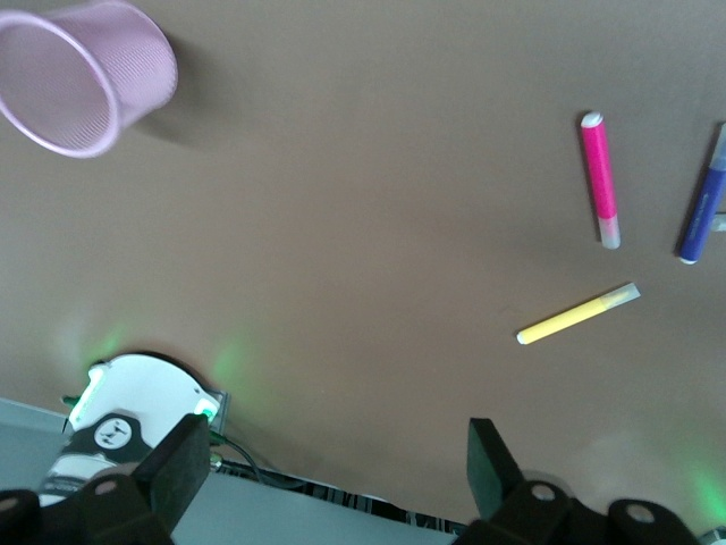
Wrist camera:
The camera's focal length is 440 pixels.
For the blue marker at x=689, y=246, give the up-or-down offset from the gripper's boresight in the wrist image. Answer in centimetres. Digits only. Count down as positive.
-6.9

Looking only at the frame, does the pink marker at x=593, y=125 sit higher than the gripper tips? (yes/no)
yes

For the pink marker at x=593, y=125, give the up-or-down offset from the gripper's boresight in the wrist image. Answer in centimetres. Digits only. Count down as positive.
-16.5

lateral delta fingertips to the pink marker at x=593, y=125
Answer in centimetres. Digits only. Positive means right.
18.9

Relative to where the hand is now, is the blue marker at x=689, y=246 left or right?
right

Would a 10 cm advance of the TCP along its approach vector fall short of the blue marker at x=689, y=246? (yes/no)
yes

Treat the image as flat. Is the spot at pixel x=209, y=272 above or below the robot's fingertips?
above

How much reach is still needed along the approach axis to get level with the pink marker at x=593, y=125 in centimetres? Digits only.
19.4

